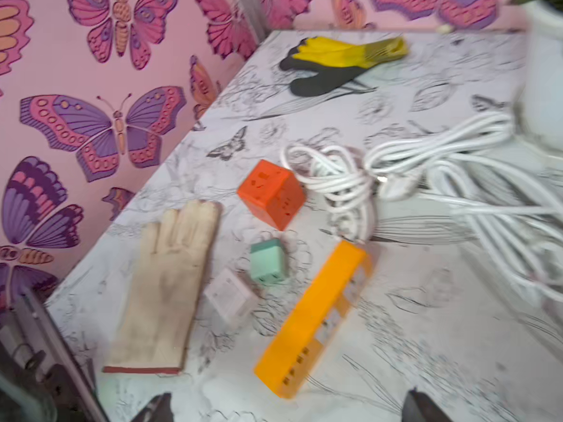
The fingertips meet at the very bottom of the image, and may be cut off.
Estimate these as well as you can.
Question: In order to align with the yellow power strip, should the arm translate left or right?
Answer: right

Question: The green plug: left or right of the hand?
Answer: left

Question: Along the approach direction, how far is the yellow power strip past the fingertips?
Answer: ~18.5cm

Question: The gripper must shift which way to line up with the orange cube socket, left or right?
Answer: left

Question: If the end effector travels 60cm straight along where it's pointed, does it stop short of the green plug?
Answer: no

